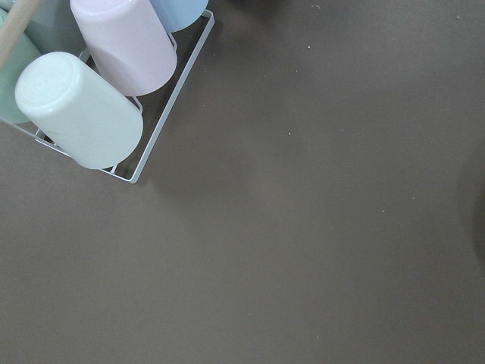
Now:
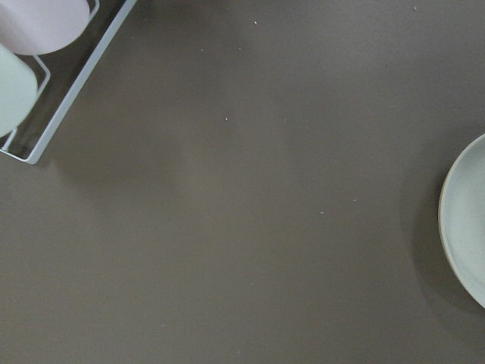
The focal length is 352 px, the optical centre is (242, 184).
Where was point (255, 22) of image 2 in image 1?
[309, 46]
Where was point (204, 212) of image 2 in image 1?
[276, 215]
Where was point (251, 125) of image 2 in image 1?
[312, 137]
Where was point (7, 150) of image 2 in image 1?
[114, 172]
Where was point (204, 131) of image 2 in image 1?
[271, 145]
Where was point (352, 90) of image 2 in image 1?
[402, 98]
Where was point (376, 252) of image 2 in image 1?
[437, 245]
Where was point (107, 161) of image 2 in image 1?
[192, 176]
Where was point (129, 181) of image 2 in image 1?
[211, 192]
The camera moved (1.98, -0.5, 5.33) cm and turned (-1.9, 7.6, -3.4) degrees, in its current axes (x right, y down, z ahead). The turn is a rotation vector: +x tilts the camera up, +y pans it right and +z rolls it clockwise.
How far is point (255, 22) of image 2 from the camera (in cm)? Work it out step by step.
Same point in image 1: (309, 46)
Lens distortion: small
With the camera's turn undone = (309, 46) rotated by (1.9, -7.6, 3.4) degrees = (270, 38)
Shift in y = 38 - 22 = 16 px
Pixels from centre = 38 - 184 = -146 px
Depth = (focal length * move down - pixels from centre * move ahead) / shift = (352 * (-0.5) - (-146) * 5.33) / 16 = (-176 - (-778.18)) / 16 = 602.18 / 16 = 37.6 cm
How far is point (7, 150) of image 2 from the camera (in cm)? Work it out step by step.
Same point in image 1: (114, 172)
Lens distortion: small
With the camera's turn undone = (114, 172) rotated by (1.9, -7.6, 3.4) degrees = (59, 150)
Shift in x = 59 - 7 = 52 px
Pixels from centre = 59 - 242 = -183 px
Depth = (focal length * move right - pixels from centre * move ahead) / shift = (352 * 1.98 - (-183) * 5.33) / 52 = (696.96 - (-975.39)) / 52 = 1672.35 / 52 = 32.2 cm
